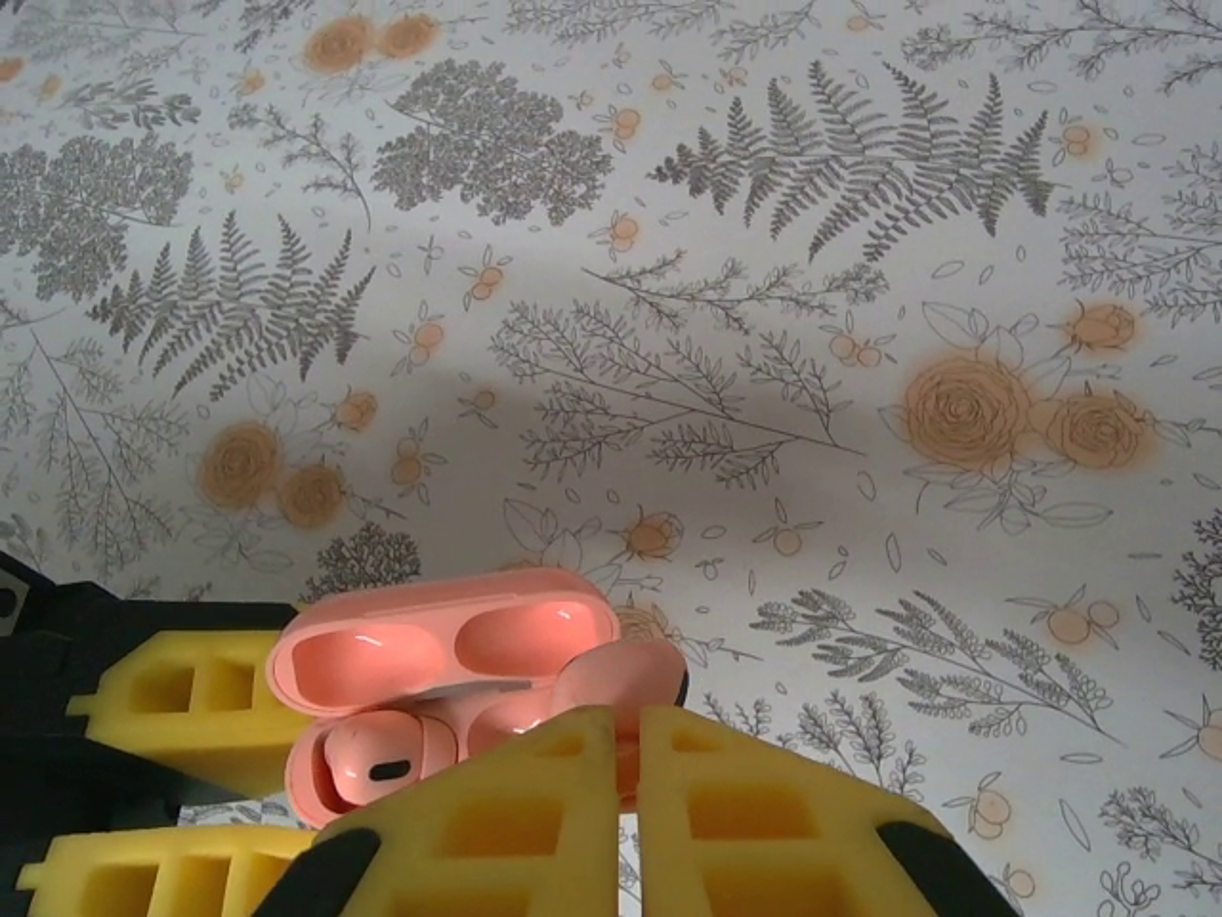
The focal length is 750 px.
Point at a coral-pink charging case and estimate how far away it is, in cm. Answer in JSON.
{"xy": [401, 648], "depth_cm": 12.8}
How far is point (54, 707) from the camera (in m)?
0.127
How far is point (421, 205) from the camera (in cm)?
34.7
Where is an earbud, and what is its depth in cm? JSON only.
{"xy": [371, 749], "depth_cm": 12.2}
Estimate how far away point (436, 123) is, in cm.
36.3
